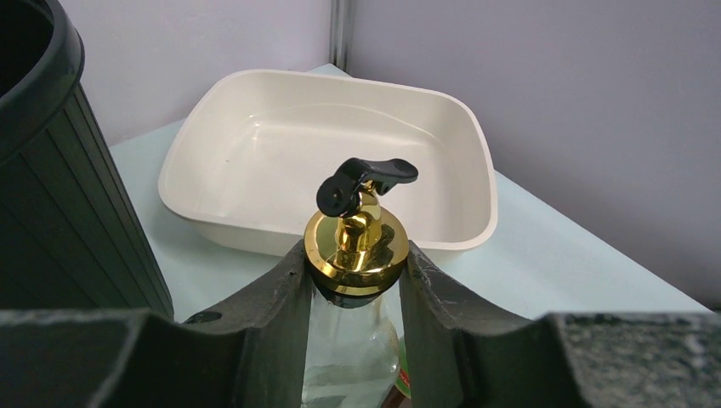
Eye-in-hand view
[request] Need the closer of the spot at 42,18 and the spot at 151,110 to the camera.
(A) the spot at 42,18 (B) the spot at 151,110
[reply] A
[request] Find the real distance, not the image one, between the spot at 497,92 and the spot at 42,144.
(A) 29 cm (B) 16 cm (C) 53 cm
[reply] C
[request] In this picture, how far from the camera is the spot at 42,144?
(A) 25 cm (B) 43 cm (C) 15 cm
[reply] C
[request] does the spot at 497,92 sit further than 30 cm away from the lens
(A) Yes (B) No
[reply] A
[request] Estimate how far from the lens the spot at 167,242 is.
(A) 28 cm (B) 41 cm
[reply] B
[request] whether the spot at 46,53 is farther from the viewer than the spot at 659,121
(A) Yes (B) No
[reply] B
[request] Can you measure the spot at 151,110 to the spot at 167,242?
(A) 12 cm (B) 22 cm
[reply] B
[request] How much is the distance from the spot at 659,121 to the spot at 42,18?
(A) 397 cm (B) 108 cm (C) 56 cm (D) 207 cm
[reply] C
